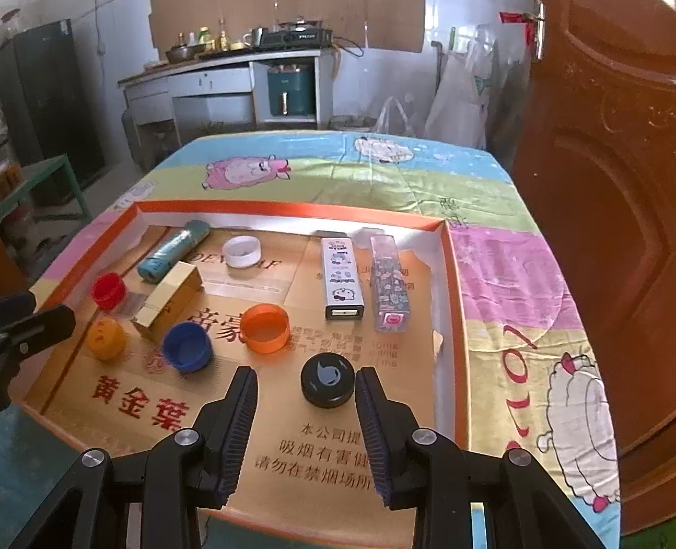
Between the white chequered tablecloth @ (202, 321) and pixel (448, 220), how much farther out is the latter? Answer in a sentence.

I can't tell, because I don't see any white chequered tablecloth.

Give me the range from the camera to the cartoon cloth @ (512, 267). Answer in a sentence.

From the viewpoint of this photo, the cartoon cloth @ (512, 267) is 10 in away.

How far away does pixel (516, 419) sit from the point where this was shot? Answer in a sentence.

By my estimate, pixel (516, 419) is 6 in from the camera.

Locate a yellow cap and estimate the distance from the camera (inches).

(106, 337), 7 in

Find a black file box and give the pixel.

I'd need a view that shows the black file box, and this one doesn't.

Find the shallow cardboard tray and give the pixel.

(453, 301)

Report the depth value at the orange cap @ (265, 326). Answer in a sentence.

The camera sees the orange cap @ (265, 326) at a depth of 8 in.

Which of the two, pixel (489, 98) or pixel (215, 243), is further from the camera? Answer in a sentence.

Out of pixel (489, 98) and pixel (215, 243), the one further from the camera is pixel (489, 98).

